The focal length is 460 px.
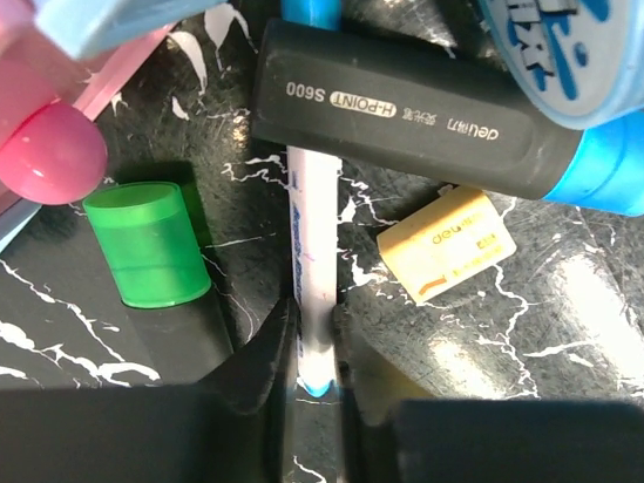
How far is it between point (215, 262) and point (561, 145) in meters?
0.099

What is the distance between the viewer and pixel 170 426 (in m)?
0.040

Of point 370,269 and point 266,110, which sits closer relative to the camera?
point 266,110

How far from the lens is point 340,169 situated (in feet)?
0.415

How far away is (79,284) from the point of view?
0.146 m

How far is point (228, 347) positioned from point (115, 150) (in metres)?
0.070

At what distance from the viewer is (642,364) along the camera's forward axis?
165 millimetres

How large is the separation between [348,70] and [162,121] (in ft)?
0.177

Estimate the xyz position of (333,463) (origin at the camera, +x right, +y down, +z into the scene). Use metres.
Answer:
(0.005, 0.096, 0.195)

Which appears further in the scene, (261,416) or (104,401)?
(261,416)

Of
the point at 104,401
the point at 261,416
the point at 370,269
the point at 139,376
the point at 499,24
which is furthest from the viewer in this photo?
the point at 139,376

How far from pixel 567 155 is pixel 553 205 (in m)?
0.037

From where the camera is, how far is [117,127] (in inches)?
4.75

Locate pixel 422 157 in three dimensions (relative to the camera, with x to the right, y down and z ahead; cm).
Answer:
(2.2, -1.9, 10.2)

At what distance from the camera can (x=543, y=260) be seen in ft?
0.467

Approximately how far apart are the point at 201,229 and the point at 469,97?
0.270 feet

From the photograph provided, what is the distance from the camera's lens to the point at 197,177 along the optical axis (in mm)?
128

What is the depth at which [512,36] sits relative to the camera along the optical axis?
91 millimetres

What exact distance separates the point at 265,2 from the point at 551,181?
0.253ft

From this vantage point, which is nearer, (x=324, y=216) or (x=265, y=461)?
(x=265, y=461)

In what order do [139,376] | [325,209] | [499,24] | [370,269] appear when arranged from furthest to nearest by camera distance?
[139,376] > [370,269] > [325,209] > [499,24]

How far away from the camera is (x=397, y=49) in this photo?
3.86 inches

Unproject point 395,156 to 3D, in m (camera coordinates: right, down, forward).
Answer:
(0.016, -0.019, 0.102)
